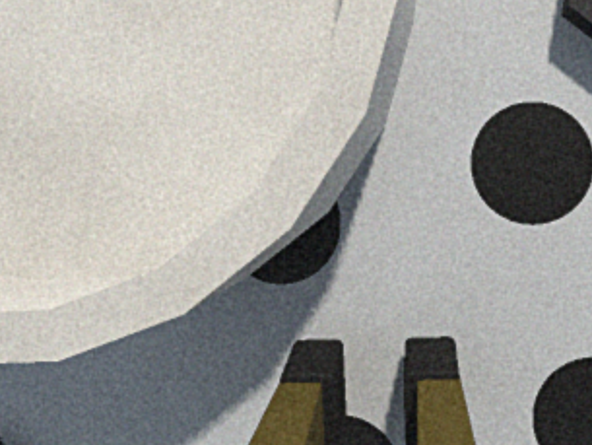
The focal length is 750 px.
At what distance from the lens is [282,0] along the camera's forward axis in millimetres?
147

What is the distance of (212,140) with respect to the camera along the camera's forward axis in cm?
15.2

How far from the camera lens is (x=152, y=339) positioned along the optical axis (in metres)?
0.161

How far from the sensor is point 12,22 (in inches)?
6.24

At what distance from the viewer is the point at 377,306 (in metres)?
0.151

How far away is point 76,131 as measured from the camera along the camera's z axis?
0.158m

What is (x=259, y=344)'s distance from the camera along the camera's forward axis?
157 mm

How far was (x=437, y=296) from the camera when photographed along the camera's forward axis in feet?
0.488
